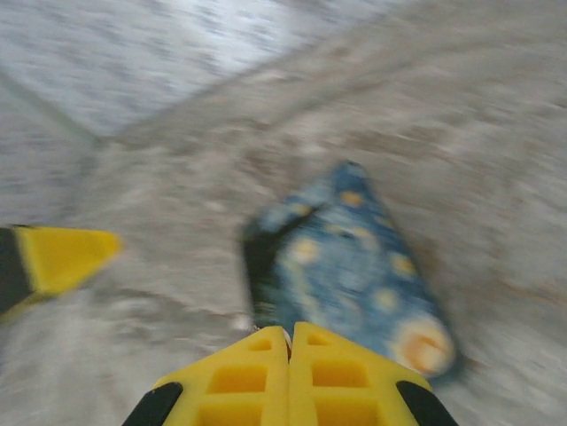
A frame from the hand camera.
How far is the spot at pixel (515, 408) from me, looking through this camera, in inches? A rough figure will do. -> Around 9 in.
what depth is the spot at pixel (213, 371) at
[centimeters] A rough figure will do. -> Around 7 cm.
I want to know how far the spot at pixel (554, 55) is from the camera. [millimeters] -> Around 318 mm.
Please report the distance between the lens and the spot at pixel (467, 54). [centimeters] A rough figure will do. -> Around 37 cm.
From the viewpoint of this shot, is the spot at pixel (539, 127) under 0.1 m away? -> No.
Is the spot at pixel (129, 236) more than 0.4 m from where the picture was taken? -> Yes.
